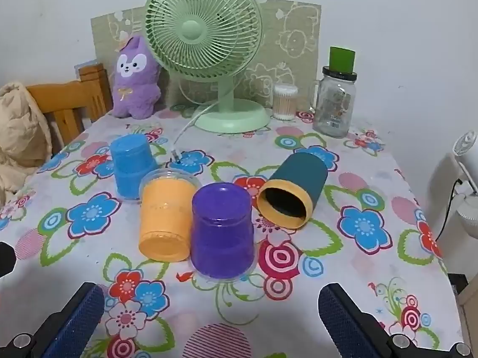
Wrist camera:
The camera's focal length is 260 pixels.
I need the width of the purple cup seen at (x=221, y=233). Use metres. ~0.057 metres.
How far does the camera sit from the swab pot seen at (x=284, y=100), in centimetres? ~52.6 centimetres.
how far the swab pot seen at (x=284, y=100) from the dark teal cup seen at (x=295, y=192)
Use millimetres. ~348 millimetres.
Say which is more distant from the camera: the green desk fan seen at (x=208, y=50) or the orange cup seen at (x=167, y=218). The green desk fan.
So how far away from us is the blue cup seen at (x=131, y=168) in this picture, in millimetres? ~325 millimetres.
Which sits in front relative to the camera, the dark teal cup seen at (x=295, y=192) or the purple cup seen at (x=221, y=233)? The purple cup.
